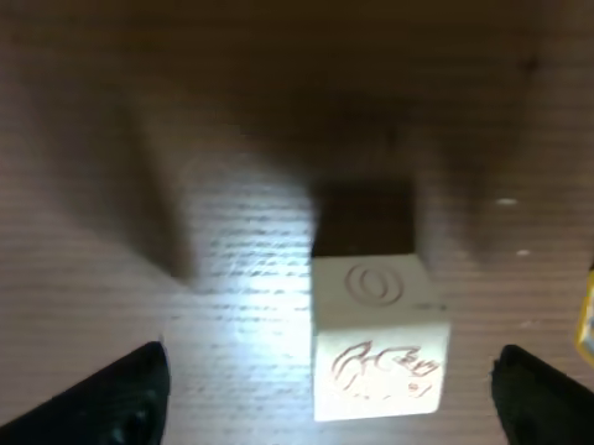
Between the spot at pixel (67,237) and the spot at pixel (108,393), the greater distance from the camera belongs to the spot at pixel (67,237).
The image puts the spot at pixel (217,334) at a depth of 4.9 in.
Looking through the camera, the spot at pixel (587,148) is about 4.0 in away.
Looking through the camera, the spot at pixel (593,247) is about 4.4 in away.
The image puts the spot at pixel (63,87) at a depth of 3.8 in.
